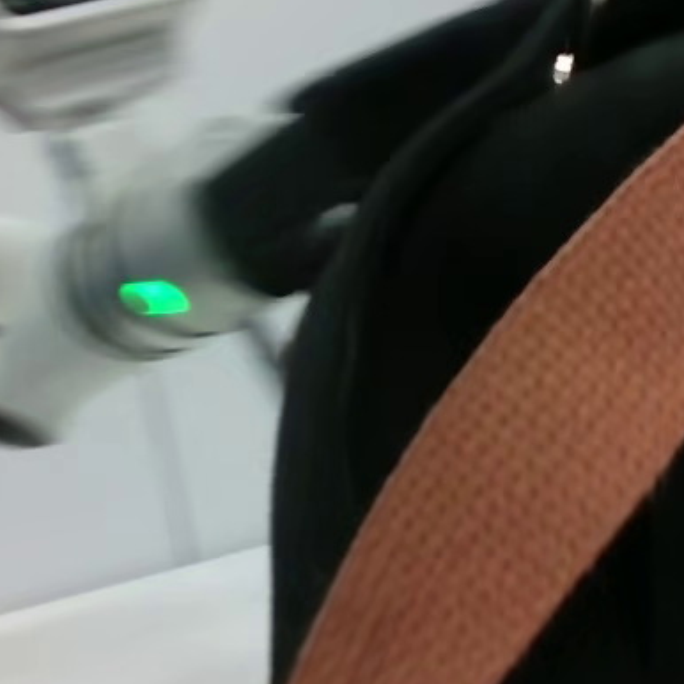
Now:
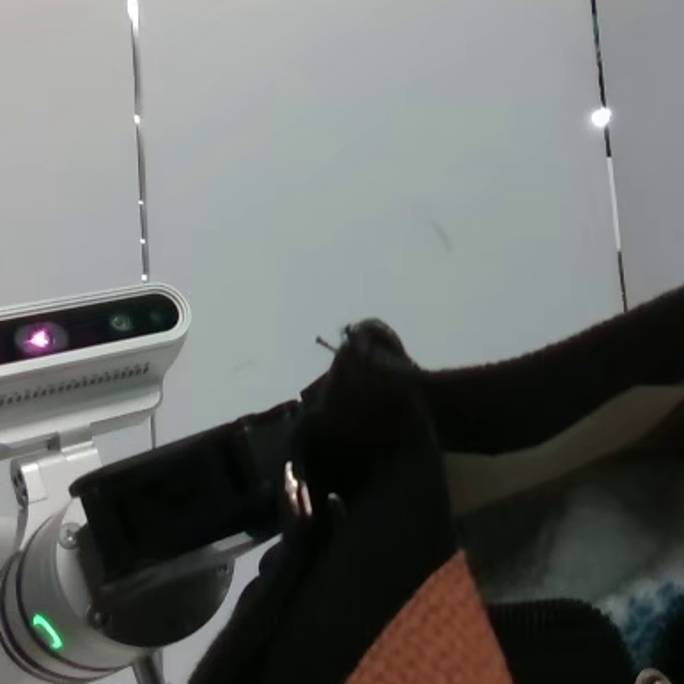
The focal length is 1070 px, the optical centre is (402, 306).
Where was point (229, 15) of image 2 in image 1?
out of view
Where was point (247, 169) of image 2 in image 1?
out of view
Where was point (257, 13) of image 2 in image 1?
out of view
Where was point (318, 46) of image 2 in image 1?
out of view
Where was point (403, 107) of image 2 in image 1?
out of view
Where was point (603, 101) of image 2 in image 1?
out of view
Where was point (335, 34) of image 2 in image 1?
out of view
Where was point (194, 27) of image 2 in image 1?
out of view
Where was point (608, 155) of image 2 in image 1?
out of view
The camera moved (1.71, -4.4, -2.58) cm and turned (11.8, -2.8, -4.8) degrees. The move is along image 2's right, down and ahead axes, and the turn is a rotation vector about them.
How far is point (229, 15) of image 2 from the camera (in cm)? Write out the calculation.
In image 1: out of view, so can't triangulate
Depth ≈ 83.0 cm
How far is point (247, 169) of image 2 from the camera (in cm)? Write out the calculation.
In image 1: out of view, so can't triangulate
Depth ≈ 81.6 cm
